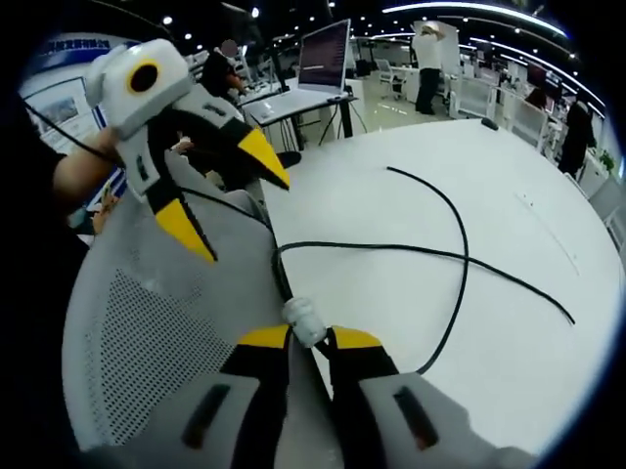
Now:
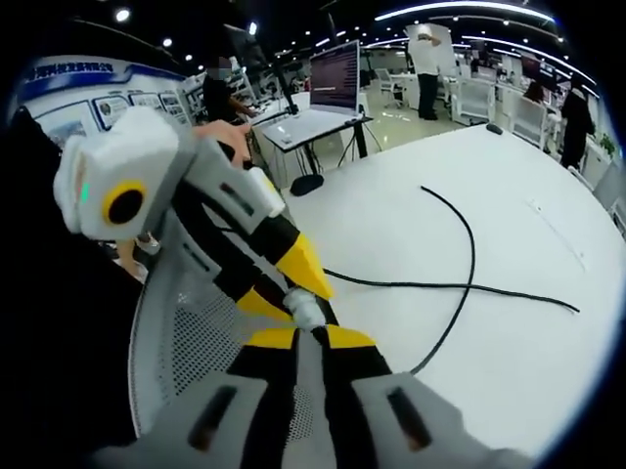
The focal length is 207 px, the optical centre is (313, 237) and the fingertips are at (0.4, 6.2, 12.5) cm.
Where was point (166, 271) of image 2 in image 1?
[115, 223]
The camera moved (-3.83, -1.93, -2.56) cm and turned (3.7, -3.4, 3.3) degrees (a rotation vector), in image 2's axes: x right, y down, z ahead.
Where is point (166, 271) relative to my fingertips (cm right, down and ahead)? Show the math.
Same point in image 1: (115, 223)
Lens distortion: too large to triangulate
Estimated depth ≈ 16.1 cm
Right of the camera ≈ -14.1 cm
Down from the camera ≈ 3.3 cm
From the fingertips = (right, down, depth) - fingertips = (-14.1, 3.3, 16.1) - (0.4, 6.2, 12.5) = (-14.5, -2.9, 3.6) cm
Between the fingers? no
